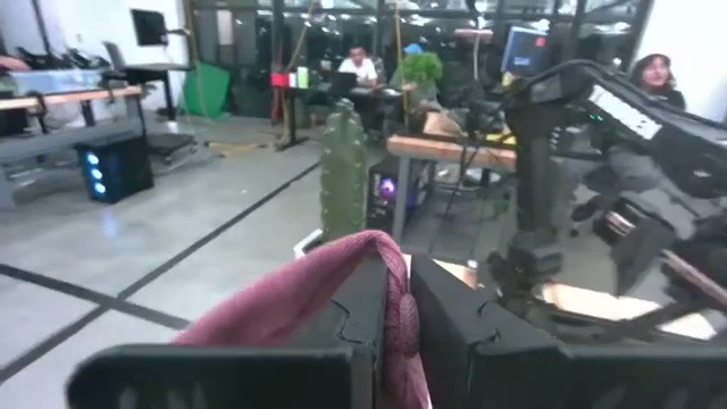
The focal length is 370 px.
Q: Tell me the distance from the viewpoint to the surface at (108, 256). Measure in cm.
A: About 229.1cm.
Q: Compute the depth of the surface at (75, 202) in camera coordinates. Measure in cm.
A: About 293.3cm.
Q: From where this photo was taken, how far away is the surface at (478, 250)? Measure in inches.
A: About 90.4in.
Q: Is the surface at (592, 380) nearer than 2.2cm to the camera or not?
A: No.
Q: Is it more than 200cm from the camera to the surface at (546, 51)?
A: Yes.
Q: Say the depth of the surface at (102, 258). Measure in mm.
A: About 2262mm.
